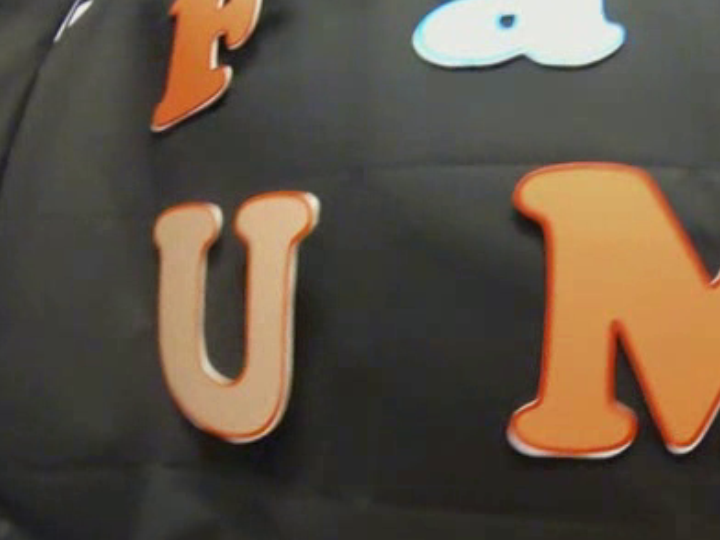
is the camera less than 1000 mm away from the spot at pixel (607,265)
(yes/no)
yes
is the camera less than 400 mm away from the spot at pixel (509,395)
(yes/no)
no
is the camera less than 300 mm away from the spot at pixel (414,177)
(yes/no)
no
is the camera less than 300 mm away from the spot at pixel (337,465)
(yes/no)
no
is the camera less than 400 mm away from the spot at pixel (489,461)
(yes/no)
no
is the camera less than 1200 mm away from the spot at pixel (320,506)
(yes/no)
yes
